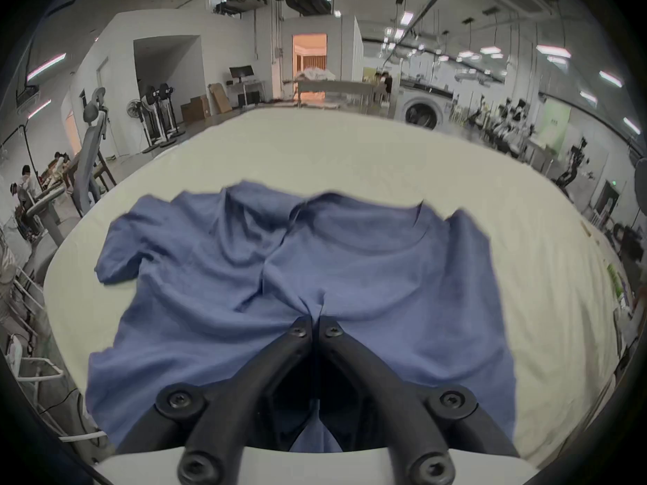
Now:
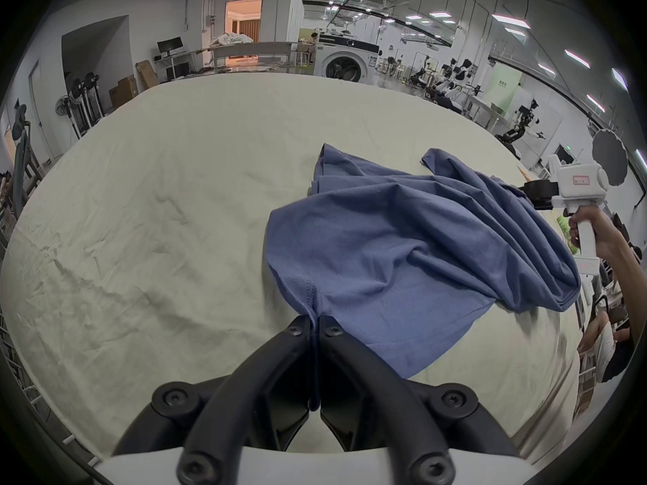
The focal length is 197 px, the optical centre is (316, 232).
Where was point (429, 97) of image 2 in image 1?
[488, 141]
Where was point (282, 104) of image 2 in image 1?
[398, 160]
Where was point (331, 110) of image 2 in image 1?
[441, 173]
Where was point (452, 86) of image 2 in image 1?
[509, 128]
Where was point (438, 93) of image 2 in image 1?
[496, 136]
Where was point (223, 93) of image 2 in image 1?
[332, 136]
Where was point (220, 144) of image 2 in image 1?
[369, 199]
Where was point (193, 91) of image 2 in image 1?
[296, 127]
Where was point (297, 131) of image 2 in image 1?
[428, 195]
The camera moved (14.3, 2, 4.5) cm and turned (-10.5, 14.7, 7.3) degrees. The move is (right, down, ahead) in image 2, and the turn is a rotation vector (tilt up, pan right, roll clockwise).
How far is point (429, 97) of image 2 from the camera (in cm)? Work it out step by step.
Same point in image 1: (488, 141)
Lens distortion: too large to triangulate
Estimated depth ~ 403.0 cm
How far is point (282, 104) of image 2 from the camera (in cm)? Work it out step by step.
Same point in image 1: (398, 160)
Lens distortion: too large to triangulate
Estimated depth ~ 39.7 cm
